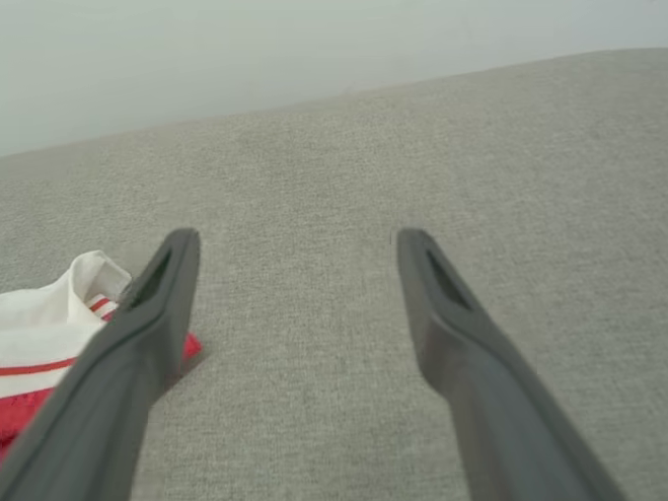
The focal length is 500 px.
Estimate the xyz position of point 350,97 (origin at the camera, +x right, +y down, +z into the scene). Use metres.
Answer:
(0.014, -0.137, 0.436)

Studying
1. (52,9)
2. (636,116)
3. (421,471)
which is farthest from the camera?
(52,9)

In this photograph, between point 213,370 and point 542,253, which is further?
point 542,253

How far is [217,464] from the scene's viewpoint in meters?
0.200

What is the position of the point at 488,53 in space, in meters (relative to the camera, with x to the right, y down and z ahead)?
(0.187, -0.241, 0.602)

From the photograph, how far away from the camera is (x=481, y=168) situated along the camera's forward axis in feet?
1.031

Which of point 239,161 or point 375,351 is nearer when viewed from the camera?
point 375,351

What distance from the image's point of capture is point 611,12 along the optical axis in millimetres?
575

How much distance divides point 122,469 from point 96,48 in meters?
0.636

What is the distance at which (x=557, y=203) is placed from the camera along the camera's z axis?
0.284m

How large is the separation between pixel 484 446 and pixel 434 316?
0.022 meters

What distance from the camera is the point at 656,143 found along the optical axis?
316mm

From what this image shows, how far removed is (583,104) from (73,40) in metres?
0.560

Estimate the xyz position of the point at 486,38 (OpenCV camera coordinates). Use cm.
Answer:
(18.2, -25.5, 59.0)

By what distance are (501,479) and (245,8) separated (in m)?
0.588

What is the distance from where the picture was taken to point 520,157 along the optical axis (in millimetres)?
318

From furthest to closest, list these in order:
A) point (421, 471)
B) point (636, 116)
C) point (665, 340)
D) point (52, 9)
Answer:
point (52, 9)
point (636, 116)
point (665, 340)
point (421, 471)

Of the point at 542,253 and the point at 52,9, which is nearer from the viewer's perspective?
the point at 542,253

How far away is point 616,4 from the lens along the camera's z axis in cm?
56.9

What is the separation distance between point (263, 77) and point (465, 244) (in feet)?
1.423

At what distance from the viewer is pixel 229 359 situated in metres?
0.233

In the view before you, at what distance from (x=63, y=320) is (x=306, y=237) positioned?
0.135 meters

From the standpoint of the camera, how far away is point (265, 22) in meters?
0.563
